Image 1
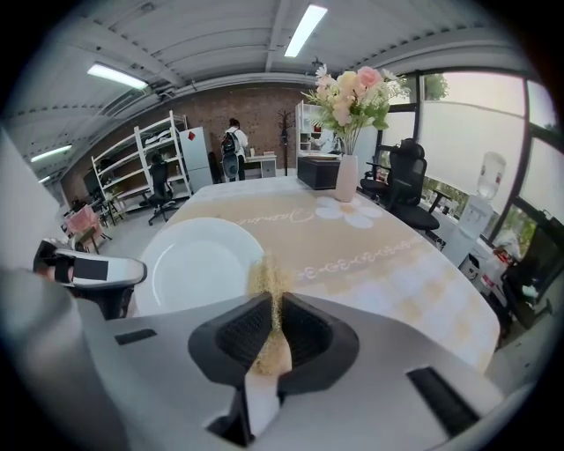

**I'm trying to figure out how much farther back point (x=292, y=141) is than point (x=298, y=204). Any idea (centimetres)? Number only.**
243.6

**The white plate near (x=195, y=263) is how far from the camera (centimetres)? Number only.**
15.6

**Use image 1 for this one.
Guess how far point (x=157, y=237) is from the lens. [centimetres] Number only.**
15.0

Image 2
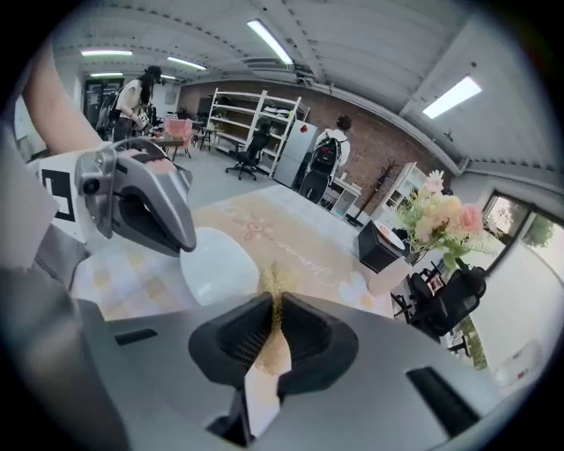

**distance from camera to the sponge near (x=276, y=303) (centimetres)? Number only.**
10.2

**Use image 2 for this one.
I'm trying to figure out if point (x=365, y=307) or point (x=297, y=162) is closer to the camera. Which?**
point (x=365, y=307)

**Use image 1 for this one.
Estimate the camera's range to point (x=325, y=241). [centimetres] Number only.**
21.9

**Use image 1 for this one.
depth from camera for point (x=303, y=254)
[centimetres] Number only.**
19.7

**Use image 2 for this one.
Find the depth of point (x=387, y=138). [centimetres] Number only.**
200.0

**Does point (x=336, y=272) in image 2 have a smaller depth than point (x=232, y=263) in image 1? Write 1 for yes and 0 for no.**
0

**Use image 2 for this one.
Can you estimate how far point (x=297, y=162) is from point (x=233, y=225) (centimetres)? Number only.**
285.9

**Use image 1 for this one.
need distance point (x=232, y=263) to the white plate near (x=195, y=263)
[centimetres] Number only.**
5.3

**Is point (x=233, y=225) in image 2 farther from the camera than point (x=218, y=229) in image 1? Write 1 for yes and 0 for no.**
1

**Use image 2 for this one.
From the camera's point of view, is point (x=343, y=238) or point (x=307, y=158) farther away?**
point (x=307, y=158)

